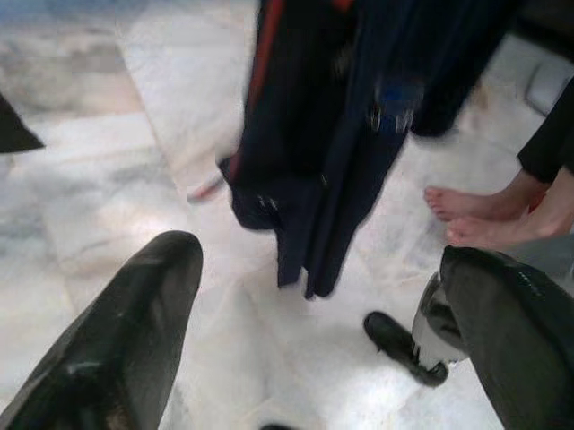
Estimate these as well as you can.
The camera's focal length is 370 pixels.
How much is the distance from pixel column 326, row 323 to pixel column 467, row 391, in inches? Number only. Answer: 12.7
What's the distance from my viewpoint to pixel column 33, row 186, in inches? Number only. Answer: 31.9
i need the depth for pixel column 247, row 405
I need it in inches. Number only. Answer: 27.1
